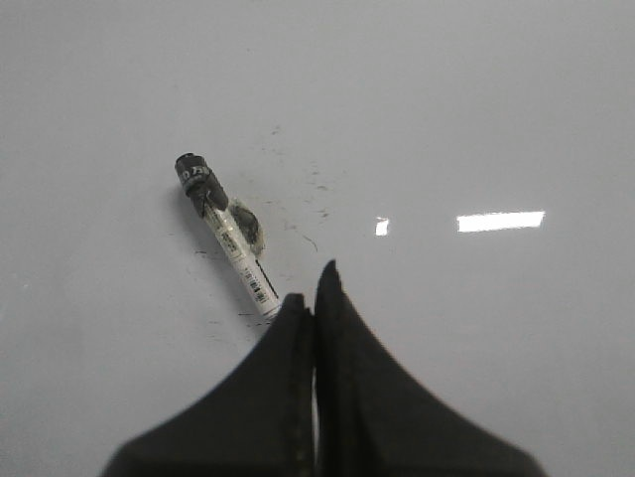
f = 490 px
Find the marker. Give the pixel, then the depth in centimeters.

[226, 236], 30.7 centimetres

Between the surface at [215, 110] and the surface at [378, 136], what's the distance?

11.5 centimetres.

